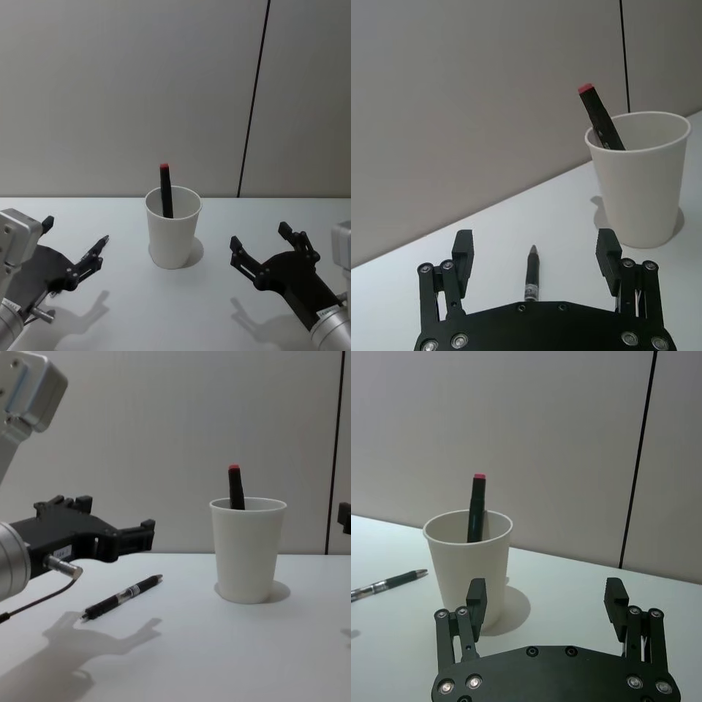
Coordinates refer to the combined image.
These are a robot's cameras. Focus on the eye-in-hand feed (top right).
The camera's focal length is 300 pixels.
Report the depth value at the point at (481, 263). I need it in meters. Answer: ~0.334 m
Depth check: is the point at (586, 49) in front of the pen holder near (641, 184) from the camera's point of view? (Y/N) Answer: N
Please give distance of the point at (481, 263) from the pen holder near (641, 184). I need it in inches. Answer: ~7.5 in
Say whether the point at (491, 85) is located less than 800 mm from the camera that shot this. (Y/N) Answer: Y
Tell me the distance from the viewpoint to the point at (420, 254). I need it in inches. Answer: ~14.6 in
